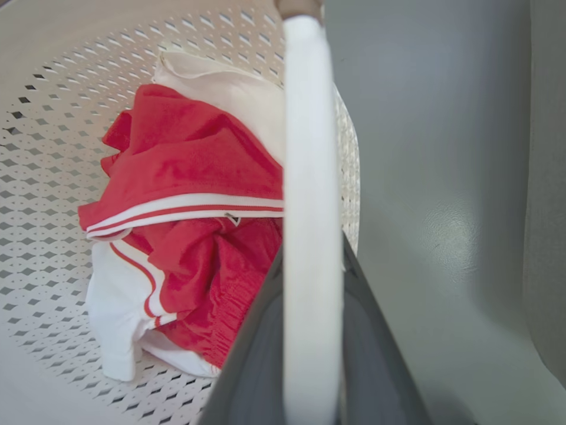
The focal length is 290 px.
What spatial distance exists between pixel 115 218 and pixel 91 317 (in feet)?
0.297

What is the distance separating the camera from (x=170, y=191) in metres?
0.177

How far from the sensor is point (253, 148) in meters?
0.196

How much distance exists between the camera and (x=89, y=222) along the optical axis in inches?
7.68

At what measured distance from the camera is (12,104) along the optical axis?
0.221 m

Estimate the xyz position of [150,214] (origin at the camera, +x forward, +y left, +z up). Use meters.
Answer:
(0.181, 0.081, -0.001)

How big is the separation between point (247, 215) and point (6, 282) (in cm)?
21.2

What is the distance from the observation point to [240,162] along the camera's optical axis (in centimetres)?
18.9

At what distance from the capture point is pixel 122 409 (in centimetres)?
17.4

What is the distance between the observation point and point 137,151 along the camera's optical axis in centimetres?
19.3

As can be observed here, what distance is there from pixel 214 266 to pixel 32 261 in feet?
0.604

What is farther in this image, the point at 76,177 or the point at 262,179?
the point at 76,177

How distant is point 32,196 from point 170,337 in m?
0.175

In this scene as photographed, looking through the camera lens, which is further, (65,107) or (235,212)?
(65,107)

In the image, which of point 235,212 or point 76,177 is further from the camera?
point 76,177

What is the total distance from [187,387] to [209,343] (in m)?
0.039

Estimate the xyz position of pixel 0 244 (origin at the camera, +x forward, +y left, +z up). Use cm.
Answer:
(23.5, 22.5, -2.5)

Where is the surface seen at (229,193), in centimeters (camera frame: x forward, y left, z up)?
(18.2, 3.3, 1.2)

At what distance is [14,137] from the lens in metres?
0.231

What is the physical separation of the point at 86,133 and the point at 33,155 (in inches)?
1.74

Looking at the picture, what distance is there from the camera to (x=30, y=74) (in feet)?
0.702
